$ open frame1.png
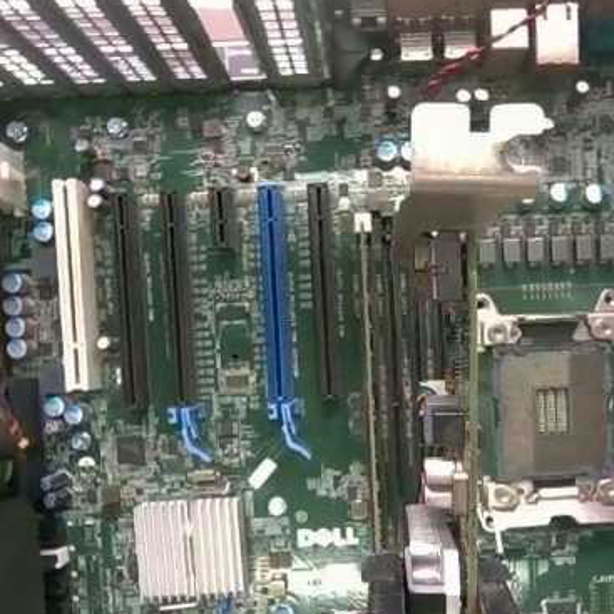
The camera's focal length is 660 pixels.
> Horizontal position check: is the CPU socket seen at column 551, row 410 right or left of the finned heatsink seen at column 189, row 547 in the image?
right
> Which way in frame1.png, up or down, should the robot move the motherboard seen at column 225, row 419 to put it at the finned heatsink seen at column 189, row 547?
down
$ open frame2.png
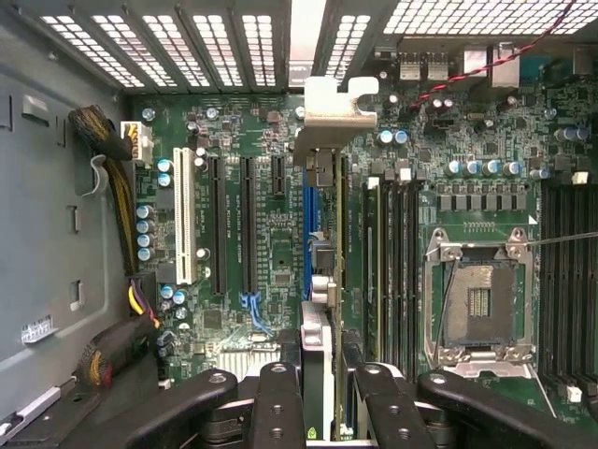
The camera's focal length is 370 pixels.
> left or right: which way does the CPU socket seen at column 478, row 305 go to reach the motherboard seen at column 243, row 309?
left
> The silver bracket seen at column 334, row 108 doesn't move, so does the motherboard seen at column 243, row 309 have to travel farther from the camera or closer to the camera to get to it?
closer
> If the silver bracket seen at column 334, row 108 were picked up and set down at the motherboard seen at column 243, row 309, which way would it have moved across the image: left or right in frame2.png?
left
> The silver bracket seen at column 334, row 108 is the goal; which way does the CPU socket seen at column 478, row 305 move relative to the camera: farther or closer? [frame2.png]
closer
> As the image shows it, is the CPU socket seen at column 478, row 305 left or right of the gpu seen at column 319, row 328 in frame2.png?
right
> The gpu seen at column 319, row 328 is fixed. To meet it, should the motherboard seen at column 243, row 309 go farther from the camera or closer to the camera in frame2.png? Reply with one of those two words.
closer
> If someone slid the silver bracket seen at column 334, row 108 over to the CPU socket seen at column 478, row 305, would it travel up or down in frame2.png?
down
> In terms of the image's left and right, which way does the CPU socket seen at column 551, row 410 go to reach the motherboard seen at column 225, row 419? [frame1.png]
left
